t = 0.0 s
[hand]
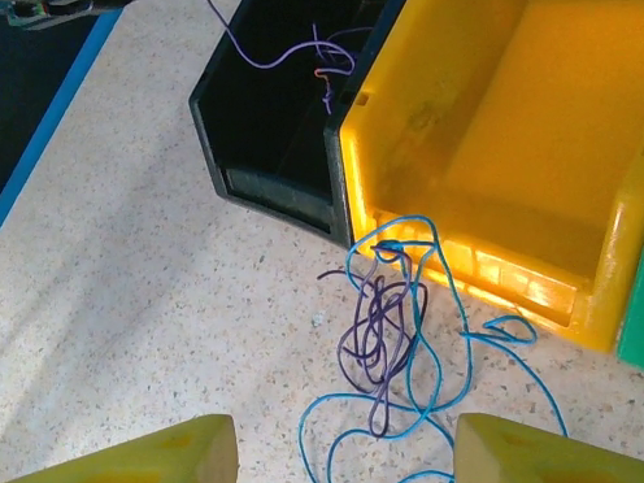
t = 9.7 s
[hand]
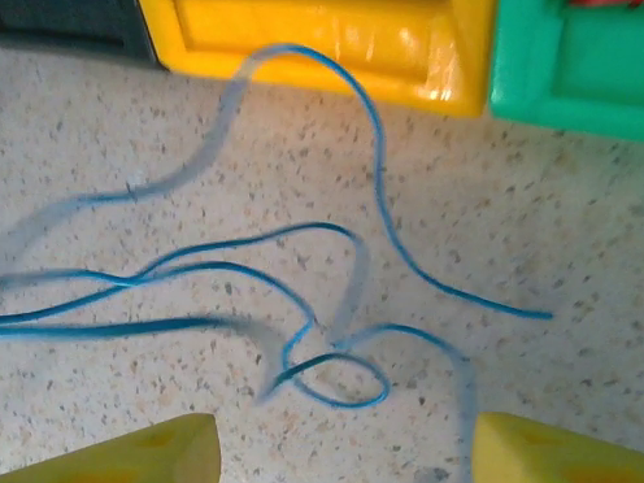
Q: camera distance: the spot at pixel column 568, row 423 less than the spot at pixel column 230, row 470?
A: yes
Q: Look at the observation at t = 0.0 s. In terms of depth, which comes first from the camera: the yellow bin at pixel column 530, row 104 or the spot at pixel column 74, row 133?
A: the yellow bin at pixel column 530, row 104
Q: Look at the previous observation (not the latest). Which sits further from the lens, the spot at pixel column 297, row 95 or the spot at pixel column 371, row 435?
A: the spot at pixel column 297, row 95
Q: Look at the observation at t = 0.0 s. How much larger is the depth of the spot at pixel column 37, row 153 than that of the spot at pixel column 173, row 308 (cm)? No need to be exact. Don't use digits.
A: twenty-five centimetres
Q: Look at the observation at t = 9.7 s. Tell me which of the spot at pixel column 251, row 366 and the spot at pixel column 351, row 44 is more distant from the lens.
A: the spot at pixel column 251, row 366
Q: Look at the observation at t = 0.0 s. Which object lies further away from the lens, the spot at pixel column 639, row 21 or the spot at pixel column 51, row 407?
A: the spot at pixel column 51, row 407
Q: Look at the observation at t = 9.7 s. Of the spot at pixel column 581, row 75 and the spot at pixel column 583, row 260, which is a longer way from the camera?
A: the spot at pixel column 583, row 260
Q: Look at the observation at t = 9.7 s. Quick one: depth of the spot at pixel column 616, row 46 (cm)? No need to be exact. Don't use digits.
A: eleven centimetres
